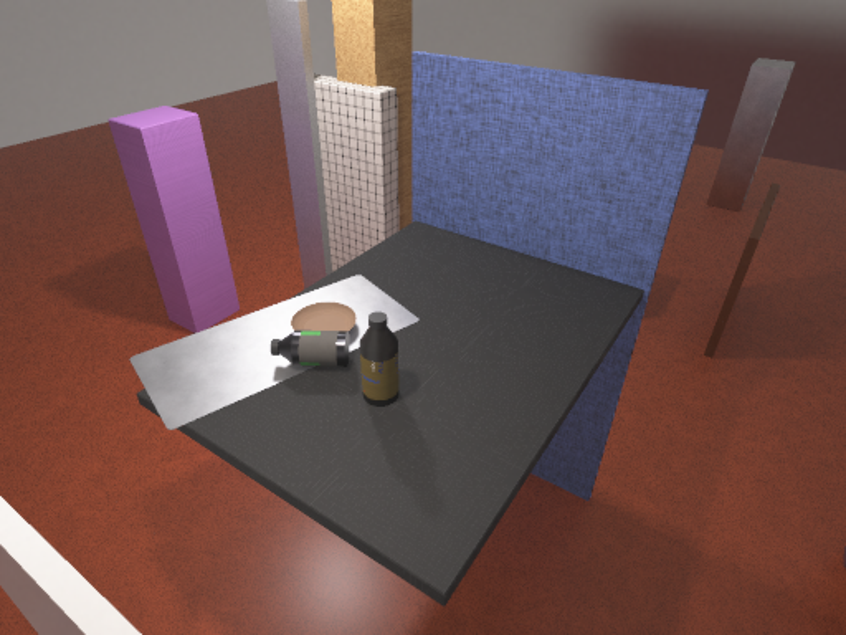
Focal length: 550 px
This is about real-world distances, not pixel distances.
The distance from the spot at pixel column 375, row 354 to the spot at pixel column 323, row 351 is 14.9 cm.
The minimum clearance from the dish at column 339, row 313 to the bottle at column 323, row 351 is 1.3 cm.
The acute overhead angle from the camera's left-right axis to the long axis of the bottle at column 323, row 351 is 1°.
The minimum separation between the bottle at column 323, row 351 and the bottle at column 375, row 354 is 5.3 cm.
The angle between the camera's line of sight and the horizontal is 35°.
